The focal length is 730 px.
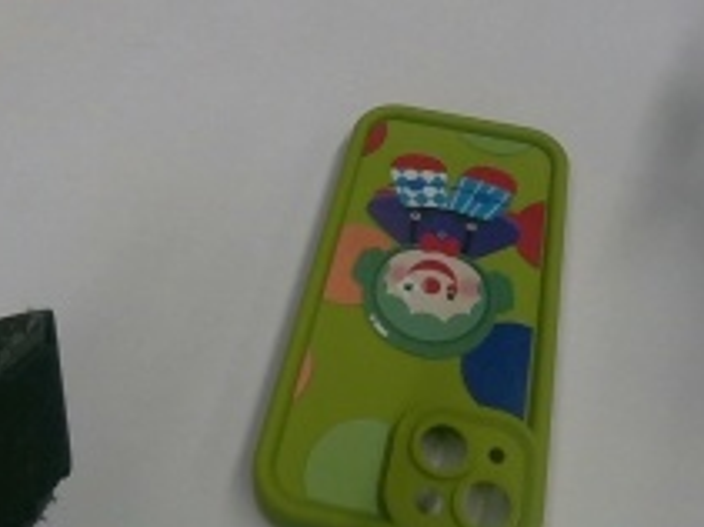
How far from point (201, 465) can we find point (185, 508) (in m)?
0.01

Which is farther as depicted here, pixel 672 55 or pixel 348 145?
pixel 672 55

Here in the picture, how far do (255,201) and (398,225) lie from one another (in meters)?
0.05

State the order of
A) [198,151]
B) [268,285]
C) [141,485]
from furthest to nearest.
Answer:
1. [198,151]
2. [268,285]
3. [141,485]

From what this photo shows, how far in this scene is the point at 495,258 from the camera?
0.743 ft

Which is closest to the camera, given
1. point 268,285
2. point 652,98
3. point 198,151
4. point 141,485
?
point 141,485

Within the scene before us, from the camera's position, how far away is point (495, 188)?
244mm

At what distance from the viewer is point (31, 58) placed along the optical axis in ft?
0.95

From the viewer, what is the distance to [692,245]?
0.25 m

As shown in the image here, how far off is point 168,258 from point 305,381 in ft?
0.23

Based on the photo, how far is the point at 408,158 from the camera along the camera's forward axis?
25.0cm

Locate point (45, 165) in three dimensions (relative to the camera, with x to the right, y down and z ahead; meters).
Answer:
(-0.109, -0.035, 0.257)

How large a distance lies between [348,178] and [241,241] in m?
0.04

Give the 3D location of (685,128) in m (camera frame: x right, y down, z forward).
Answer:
(0.127, -0.051, 0.277)

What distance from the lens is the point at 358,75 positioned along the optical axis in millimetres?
288

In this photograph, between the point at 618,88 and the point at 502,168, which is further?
the point at 618,88

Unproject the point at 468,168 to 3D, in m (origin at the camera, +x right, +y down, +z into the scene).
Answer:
(0.040, -0.032, 0.249)

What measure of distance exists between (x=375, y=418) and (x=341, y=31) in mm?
176

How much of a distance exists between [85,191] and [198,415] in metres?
0.10

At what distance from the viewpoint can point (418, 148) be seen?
253mm

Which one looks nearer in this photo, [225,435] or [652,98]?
[225,435]

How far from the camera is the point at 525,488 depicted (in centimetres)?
18.4

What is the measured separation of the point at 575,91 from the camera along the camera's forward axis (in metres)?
0.29
